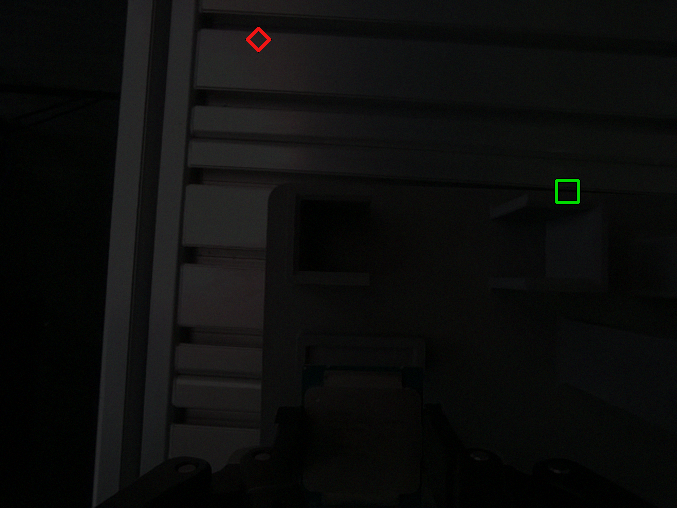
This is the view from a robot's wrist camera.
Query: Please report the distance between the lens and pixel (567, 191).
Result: 0.211 m
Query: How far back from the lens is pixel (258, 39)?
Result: 0.212 m
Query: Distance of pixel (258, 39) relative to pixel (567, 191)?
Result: 0.175 m
